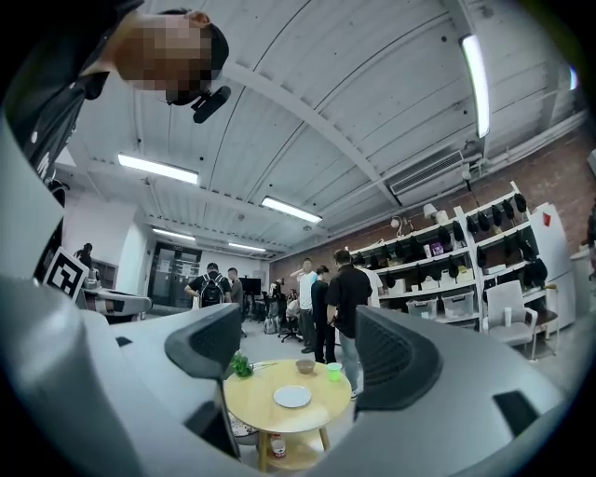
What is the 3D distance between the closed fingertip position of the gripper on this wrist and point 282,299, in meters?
3.727

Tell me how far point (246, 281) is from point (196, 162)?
16.106 ft

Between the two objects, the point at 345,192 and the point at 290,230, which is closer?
the point at 345,192

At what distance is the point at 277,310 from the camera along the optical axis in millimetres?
4064

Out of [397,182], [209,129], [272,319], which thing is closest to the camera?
[209,129]

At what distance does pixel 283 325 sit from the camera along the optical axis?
3.191 m

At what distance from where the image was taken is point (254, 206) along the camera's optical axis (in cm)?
288.0

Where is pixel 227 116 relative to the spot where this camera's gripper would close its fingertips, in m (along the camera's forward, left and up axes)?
(1.113, 0.774, 1.423)

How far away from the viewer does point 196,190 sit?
2224 mm

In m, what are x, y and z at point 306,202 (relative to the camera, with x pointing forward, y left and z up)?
(2.910, -0.219, 0.729)

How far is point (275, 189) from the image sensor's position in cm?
249.9

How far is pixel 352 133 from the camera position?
4.823ft

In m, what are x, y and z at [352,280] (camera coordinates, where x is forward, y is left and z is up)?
(1.281, -0.543, -0.423)

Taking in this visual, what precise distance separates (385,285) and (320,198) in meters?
2.174

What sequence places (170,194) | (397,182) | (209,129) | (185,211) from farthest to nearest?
(185,211), (170,194), (397,182), (209,129)

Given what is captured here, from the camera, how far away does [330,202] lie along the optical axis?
2.895 m

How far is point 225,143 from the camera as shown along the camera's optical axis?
5.062 feet

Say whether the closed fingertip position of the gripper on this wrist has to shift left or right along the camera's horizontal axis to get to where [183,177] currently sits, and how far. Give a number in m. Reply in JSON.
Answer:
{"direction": "left", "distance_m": 1.475}

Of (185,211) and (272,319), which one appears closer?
(185,211)

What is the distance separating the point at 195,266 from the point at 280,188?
15.977 ft

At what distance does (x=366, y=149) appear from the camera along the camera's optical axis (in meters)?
1.673

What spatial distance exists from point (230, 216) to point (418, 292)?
4.088 m

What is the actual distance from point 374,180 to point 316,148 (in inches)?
41.25

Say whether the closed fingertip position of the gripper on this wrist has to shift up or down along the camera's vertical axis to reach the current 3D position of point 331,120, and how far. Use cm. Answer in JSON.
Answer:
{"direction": "up", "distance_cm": 140.7}

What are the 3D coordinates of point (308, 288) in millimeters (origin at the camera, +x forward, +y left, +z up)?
(2565, -232, -965)

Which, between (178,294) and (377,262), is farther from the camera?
(178,294)

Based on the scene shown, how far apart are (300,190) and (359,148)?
123.8cm
